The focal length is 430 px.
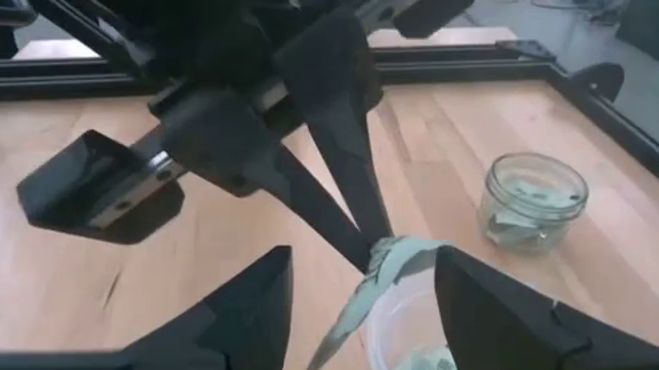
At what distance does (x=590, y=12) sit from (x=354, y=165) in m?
4.085

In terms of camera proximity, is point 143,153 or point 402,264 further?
point 143,153

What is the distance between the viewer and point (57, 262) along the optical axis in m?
0.313

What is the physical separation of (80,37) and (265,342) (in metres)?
0.513

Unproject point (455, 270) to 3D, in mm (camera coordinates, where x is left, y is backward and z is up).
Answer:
(-27, -92, -18)

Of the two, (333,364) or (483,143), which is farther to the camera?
(483,143)

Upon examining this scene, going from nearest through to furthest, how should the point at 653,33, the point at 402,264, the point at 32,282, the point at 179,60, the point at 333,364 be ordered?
1. the point at 402,264
2. the point at 179,60
3. the point at 333,364
4. the point at 32,282
5. the point at 653,33

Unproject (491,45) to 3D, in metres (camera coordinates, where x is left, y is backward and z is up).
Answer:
(-0.227, -0.614, 0.194)

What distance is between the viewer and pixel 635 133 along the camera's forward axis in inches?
17.29

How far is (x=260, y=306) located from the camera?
7.0 centimetres

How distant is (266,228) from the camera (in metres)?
0.347

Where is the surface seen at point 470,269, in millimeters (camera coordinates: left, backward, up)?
(-29, -88, -17)

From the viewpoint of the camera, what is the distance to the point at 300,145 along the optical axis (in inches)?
17.48

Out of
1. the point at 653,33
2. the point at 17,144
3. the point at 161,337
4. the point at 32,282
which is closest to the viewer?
the point at 161,337

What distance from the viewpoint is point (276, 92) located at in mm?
163

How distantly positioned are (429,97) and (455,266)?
0.463 meters

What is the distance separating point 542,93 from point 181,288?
481 millimetres

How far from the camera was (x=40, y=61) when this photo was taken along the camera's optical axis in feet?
1.749

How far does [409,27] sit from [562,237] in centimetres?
23.0

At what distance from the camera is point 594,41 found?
9.876 ft

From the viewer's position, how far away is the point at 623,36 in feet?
9.987

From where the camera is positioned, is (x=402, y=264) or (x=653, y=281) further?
(x=653, y=281)

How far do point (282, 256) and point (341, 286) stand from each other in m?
0.217
